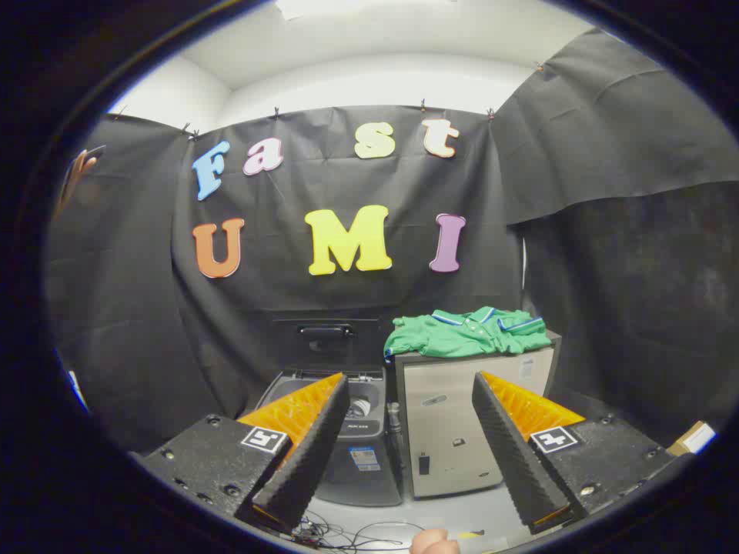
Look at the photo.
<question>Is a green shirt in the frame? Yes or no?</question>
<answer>yes</answer>
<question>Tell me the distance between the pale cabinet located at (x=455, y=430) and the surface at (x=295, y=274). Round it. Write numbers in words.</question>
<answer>ninety centimetres</answer>
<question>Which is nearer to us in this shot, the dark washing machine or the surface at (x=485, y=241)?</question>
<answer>the dark washing machine</answer>
